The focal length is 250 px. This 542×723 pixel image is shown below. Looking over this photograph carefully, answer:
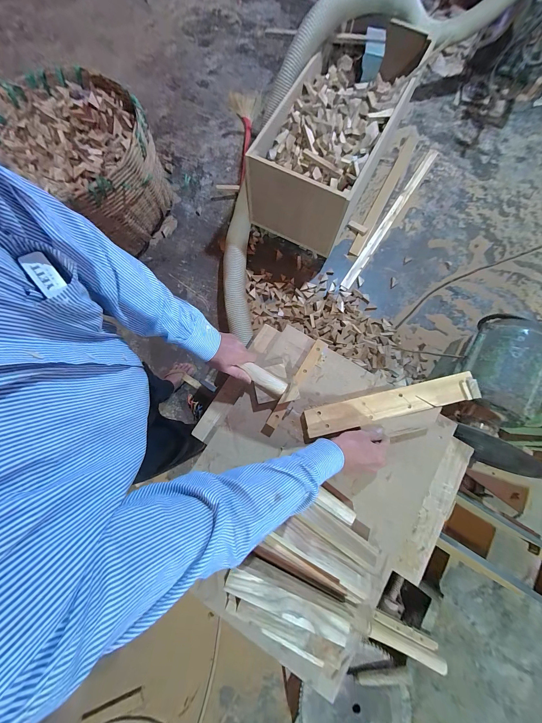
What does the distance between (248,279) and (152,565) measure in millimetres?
1536

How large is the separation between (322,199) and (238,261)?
0.615 m

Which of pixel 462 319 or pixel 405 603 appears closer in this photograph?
pixel 405 603

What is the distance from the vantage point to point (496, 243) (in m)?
1.800

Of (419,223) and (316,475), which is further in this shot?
(419,223)

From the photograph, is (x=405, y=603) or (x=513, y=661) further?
(x=513, y=661)

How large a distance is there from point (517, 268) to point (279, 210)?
1.720m

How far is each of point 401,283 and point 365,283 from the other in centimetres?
24.9

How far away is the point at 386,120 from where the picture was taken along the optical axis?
1.384 m

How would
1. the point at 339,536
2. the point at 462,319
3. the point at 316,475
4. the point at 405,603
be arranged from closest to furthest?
the point at 316,475 → the point at 339,536 → the point at 405,603 → the point at 462,319

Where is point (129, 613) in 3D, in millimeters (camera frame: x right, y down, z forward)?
(-132, 235, 235)

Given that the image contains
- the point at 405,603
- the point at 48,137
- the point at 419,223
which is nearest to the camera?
the point at 405,603

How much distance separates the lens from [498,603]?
1.310m

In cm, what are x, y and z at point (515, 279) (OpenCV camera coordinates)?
(169.8, -57.2, 174.9)

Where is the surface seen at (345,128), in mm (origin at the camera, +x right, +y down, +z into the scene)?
(408, -1268, 1371)

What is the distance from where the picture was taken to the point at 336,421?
0.594m

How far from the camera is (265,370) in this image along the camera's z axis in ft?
2.002

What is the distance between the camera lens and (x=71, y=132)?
1.221 metres

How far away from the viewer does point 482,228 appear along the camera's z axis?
184.5cm

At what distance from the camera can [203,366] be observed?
1477 mm

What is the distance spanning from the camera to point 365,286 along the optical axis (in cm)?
163.6

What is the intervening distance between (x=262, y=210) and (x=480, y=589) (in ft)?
7.957

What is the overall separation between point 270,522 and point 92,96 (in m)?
1.993
